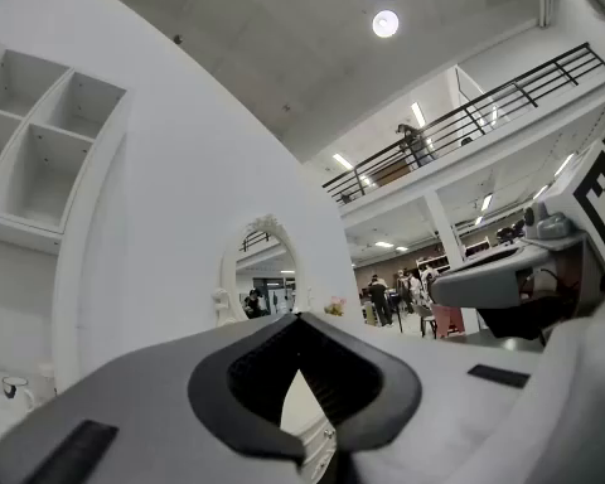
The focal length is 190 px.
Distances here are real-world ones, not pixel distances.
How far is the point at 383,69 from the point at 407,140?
1.99 m

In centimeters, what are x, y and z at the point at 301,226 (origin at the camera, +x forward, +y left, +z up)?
(147.8, 0.5, 12.3)

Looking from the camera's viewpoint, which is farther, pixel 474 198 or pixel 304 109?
pixel 304 109

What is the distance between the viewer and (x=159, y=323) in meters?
0.61

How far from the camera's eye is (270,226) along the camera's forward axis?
3.735 feet

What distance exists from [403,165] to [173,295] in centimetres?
438.4

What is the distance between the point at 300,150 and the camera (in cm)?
571.1

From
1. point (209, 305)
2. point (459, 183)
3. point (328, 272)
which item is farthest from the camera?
point (459, 183)

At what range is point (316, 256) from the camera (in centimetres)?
150.0

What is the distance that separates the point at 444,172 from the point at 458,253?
62.14 inches

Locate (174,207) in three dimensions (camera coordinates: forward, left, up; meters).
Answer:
(0.775, 0.599, 0.149)

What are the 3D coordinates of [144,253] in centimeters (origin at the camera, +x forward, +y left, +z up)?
(63.3, 63.0, -6.6)

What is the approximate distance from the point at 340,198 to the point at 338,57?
3634 millimetres

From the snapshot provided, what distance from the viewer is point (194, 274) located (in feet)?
2.56

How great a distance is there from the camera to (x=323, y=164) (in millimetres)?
6199

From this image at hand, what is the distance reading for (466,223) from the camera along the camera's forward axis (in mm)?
4552

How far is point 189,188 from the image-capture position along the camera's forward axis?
855 millimetres

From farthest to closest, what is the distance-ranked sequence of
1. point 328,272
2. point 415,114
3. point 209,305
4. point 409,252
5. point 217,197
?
point 409,252 > point 415,114 > point 328,272 > point 217,197 > point 209,305

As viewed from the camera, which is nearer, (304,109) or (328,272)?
(328,272)

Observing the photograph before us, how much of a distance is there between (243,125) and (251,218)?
859 mm

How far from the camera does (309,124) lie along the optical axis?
4.93m

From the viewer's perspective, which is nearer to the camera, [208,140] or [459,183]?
[208,140]

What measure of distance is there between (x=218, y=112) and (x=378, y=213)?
12.191 feet
